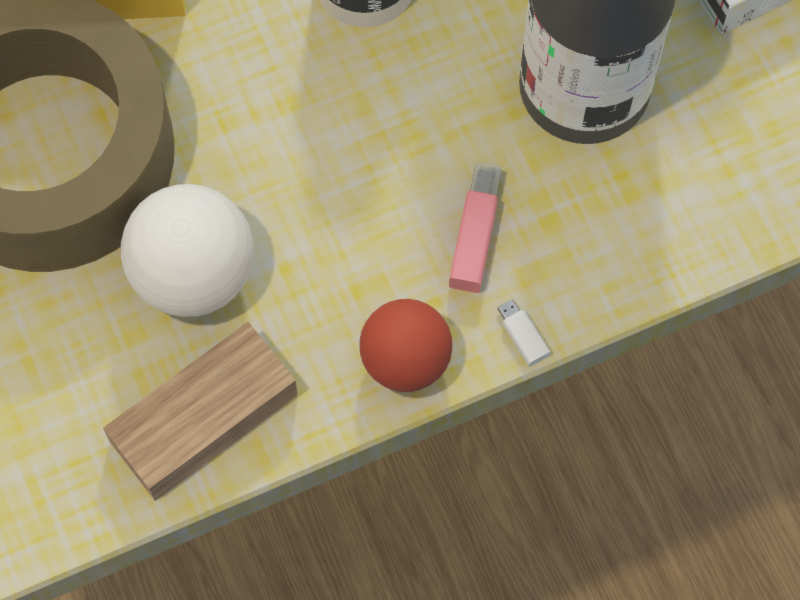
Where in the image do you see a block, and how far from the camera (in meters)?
(201, 411), 0.917 meters

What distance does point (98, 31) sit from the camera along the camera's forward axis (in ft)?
3.103

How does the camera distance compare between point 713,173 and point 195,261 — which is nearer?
point 195,261

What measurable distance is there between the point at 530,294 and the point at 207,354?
0.145 metres

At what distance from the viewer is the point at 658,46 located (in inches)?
35.93

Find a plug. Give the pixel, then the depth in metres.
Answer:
(475,229), 0.952 metres

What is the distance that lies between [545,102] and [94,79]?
0.667ft

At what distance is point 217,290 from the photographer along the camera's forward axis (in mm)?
916

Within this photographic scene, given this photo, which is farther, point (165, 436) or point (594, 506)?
point (594, 506)

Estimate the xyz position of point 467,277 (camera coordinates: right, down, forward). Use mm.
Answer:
(29, -10, 945)

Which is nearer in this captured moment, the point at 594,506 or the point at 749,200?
the point at 749,200

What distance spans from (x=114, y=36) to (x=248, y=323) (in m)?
0.138

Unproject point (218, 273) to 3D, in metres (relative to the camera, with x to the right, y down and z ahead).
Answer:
(-0.076, -0.011, 0.912)

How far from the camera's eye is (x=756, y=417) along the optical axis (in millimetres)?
1587

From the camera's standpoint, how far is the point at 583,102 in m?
0.938

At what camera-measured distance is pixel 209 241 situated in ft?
2.979

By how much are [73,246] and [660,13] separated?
0.269 m

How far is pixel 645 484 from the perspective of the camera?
1.571 m

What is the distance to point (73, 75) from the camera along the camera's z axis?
3.243ft
